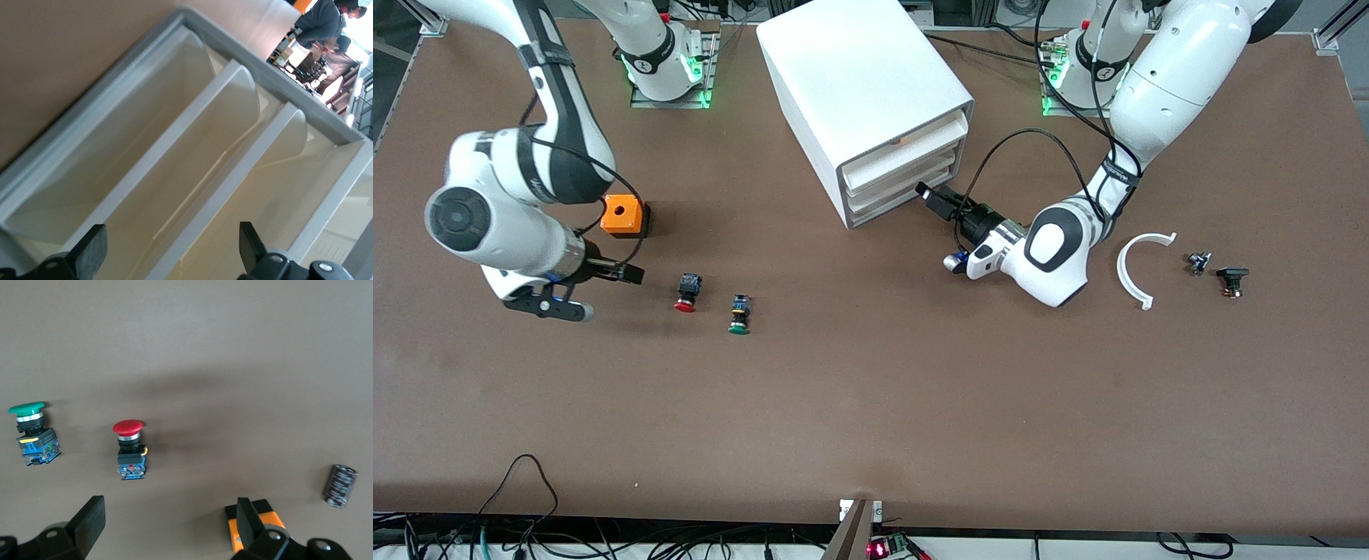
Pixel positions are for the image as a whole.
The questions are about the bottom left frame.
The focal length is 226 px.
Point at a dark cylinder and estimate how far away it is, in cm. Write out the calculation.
Position in the image: (340, 485)
Edge pixels: (331, 505), (346, 466)
Span in the image = sqrt((346 - 331)**2 + (505 - 466)**2) = 42 px
True span ~ 6.6 cm
Distance from the camera = focal length * true span / span in the image = 226 * 6.6 / 42 = 35.5 cm
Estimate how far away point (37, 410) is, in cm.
28.4
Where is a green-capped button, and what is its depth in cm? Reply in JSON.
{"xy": [32, 433], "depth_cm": 28.4}
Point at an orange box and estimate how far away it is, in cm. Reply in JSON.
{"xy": [271, 519], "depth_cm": 32.6}
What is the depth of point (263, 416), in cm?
32.5
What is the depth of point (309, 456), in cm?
34.8
